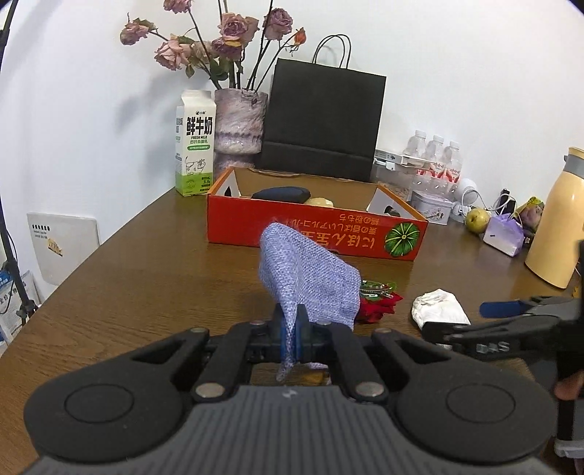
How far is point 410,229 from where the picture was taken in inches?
15.10

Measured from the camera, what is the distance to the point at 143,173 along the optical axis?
0.702m

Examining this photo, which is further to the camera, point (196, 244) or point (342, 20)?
point (342, 20)

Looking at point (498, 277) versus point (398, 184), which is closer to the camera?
point (498, 277)

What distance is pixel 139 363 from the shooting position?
65 mm

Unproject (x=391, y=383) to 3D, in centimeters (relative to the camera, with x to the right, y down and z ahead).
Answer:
(3.1, 4.2, 7.2)

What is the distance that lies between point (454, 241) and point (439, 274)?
214mm

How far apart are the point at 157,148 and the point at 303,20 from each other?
537 mm

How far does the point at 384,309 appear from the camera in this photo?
0.250m

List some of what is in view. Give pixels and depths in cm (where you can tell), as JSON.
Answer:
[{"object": "brown worktop", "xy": [145, 285], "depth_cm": 27.2}, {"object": "red cardboard box", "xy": [317, 230], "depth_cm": 37.7}, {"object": "lilac woven pouch", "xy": [310, 281]}]

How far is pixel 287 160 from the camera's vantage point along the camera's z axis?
598 millimetres

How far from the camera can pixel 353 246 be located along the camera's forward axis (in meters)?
0.393

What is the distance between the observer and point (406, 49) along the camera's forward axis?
56.4 cm

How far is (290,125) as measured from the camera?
569mm

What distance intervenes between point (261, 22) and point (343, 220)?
58.4 cm

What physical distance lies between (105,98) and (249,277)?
749 millimetres

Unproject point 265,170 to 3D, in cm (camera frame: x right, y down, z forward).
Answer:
(-5.7, -16.8, 60.5)

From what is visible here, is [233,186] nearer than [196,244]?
No
